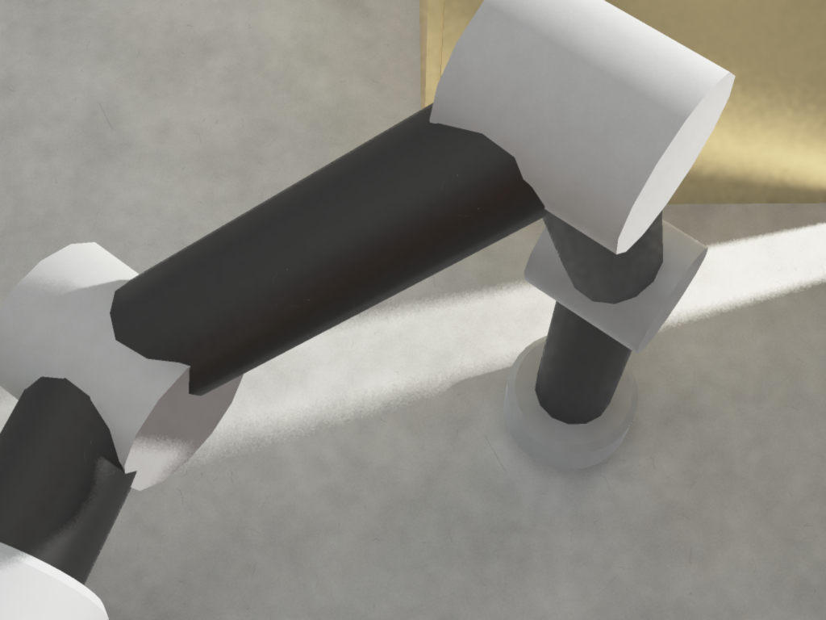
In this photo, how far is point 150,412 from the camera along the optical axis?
1.138ft

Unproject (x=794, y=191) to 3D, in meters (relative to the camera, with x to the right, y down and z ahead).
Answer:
(0.233, -0.072, 0.736)

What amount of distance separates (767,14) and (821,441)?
0.800ft

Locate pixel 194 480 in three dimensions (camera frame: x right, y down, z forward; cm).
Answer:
(-12.1, 9.5, 66.8)

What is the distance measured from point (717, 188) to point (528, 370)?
0.18 m

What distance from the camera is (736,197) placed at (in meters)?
0.74

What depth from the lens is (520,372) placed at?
2.165ft

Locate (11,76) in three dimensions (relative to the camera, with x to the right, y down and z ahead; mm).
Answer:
(-262, -152, 787)

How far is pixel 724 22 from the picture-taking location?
0.59m

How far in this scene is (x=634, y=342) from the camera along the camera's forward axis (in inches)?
20.04

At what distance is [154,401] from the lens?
347mm

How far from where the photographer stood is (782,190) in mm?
734

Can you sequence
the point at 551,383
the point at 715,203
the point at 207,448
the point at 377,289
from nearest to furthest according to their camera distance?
the point at 377,289, the point at 551,383, the point at 207,448, the point at 715,203

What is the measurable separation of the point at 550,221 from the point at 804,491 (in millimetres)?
357

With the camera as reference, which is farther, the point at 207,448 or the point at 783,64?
the point at 207,448

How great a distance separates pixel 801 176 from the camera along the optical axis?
28.36 inches

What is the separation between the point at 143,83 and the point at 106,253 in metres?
0.43

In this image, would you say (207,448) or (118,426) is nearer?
(118,426)

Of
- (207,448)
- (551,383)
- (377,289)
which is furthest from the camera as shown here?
(207,448)

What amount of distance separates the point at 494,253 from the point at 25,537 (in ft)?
1.45

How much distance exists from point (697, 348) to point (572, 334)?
175 millimetres

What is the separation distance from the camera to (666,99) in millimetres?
288
